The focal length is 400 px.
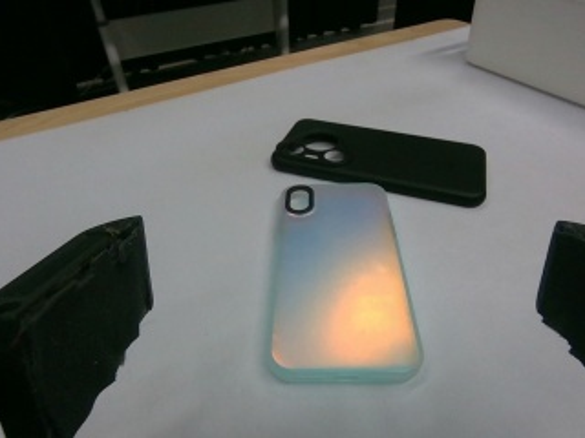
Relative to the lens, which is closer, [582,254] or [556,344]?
[582,254]

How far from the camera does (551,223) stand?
10.42 inches

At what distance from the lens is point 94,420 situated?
0.581ft

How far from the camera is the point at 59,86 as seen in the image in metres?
1.538

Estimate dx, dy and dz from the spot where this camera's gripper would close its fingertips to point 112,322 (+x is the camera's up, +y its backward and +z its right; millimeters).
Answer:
(-12, 36, -48)

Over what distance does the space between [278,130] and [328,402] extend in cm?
25.5

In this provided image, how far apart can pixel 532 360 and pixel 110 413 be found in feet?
0.660

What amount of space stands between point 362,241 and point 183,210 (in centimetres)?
12.9

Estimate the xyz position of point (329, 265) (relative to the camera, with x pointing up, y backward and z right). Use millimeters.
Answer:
(-27, -231, 22)

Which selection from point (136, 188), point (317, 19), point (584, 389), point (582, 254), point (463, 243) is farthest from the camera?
point (317, 19)

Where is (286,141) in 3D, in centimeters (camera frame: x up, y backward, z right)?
(6.5, -33.3, -0.5)

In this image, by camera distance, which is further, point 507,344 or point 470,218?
point 470,218

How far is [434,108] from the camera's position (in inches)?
15.64

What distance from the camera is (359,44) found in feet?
1.969

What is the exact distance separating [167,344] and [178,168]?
0.163 metres

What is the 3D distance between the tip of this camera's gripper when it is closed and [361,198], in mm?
169

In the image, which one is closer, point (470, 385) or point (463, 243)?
point (470, 385)

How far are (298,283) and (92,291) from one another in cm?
15.9

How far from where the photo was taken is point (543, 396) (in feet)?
0.582

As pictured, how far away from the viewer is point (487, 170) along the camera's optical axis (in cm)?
31.3

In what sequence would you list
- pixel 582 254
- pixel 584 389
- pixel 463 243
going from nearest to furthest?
1. pixel 582 254
2. pixel 584 389
3. pixel 463 243

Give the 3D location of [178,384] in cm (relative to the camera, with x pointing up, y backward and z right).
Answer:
(-7.8, -18.8, -5.4)

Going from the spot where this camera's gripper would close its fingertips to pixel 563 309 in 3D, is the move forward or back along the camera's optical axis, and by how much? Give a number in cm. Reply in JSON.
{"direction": "back", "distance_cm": 3.2}

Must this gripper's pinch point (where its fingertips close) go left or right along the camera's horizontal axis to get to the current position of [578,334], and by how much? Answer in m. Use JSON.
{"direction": "right", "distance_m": 0.044}

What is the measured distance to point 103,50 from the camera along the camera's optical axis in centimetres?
158.9

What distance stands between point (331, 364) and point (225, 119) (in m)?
0.275

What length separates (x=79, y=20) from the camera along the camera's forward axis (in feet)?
4.888
